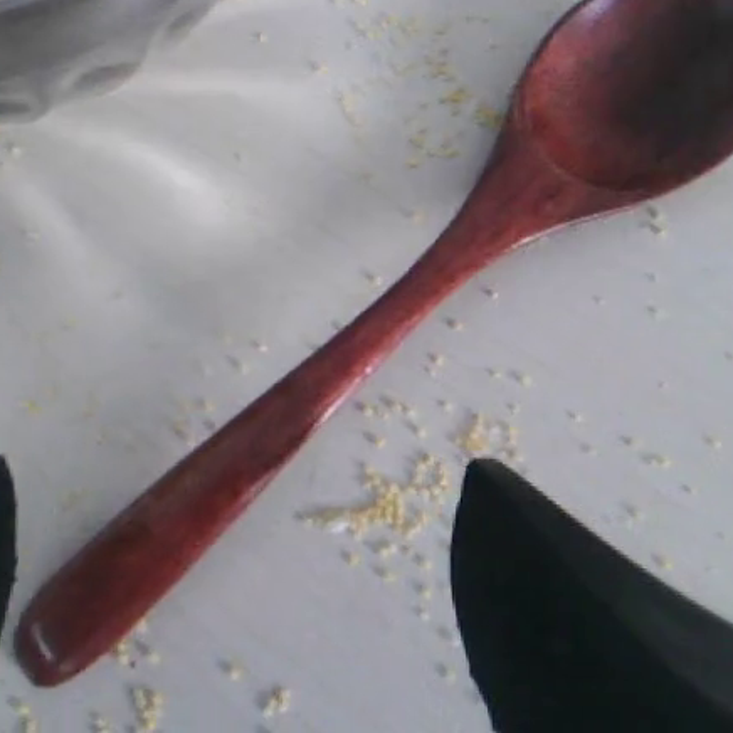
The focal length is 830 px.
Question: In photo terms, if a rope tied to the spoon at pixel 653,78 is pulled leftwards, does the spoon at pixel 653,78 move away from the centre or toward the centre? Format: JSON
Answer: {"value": "toward the centre"}

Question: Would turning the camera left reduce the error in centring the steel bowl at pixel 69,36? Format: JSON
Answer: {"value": "yes"}

